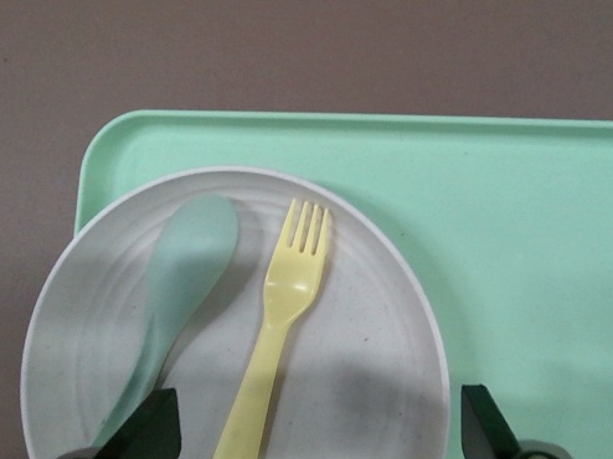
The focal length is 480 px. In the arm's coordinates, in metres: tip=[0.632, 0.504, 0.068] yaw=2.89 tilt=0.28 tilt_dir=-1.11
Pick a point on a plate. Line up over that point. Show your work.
Plate: pixel (356, 443)
Spot straight below the gripper: (353, 362)
Gap right in the image ≈ 0.001 m
Gap up in the image ≈ -0.037 m
Image right, in the arm's axes = (cos(yaw), sin(yaw)) = (cos(2.89), sin(2.89)) = (-0.969, 0.249)
Image up, in the arm's axes = (-sin(yaw), cos(yaw)) = (-0.249, -0.969)
Move = gap right × image right + gap up × image up = 0.001 × (-0.969, 0.249) + (-0.037) × (-0.249, -0.969) = (0.008, 0.036) m
Target = tip + move = (0.632, 0.504) + (0.008, 0.036) = (0.640, 0.540) m
Distance to move = √(0.008² + 0.036²) = 0.037 m
Lined up already (within 0.02 m)? 0.037 ≥ 0.02, so no
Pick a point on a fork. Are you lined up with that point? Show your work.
Fork: pixel (293, 278)
Spot straight below the gripper: (353, 362)
Gap right in the image ≈ -0.025 m
Gap up in the image ≈ 0.039 m
Image right, in the arm's axes = (cos(yaw), sin(yaw)) = (cos(2.89), sin(2.89)) = (-0.969, 0.249)
Image up, in the arm's axes = (-sin(yaw), cos(yaw)) = (-0.249, -0.969)
Move = gap right × image right + gap up × image up = -0.025 × (-0.969, 0.249) + 0.039 × (-0.249, -0.969) = (0.015, -0.044) m
Target = tip + move = (0.632, 0.504) + (0.015, -0.044) = (0.647, 0.460) m
Distance to move = √(0.015² + (-0.044)²) = 0.046 m
Lined up (within 0.02 m)? 0.046 ≥ 0.02, so no
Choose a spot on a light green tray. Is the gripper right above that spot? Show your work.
Light green tray: pixel (575, 249)
Spot straight below the gripper: (353, 362)
Gap right in the image ≈ 0.101 m
Gap up in the image ≈ 0.050 m
Image right, in the arm's axes = (cos(yaw), sin(yaw)) = (cos(2.89), sin(2.89)) = (-0.969, 0.249)
Image up, in the arm's axes = (-sin(yaw), cos(yaw)) = (-0.249, -0.969)
Move = gap right × image right + gap up × image up = 0.101 × (-0.969, 0.249) + 0.050 × (-0.249, -0.969) = (-0.110, -0.023) m
Target = tip + move = (0.632, 0.504) + (-0.110, -0.023) = (0.522, 0.481) m
Distance to move = √((-0.110)² + (-0.023)²) = 0.112 m
Lined up (within 0.02 m)? 0.112 ≥ 0.02, so no
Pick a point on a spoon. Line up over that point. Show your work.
Spoon: pixel (194, 247)
Spot straight below the gripper: (353, 362)
Gap right in the image ≈ -0.067 m
Gap up in the image ≈ 0.053 m
Image right, in the arm's axes = (cos(yaw), sin(yaw)) = (cos(2.89), sin(2.89)) = (-0.969, 0.249)
Image up, in the arm's axes = (-sin(yaw), cos(yaw)) = (-0.249, -0.969)
Move = gap right × image right + gap up × image up = -0.067 × (-0.969, 0.249) + 0.053 × (-0.249, -0.969) = (0.052, -0.068) m
Target = tip + move = (0.632, 0.504) + (0.052, -0.068) = (0.684, 0.436) m
Distance to move = √(0.052² + (-0.068)²) = 0.086 m
Lined up already (within 0.02 m)? 0.086 ≥ 0.02, so no
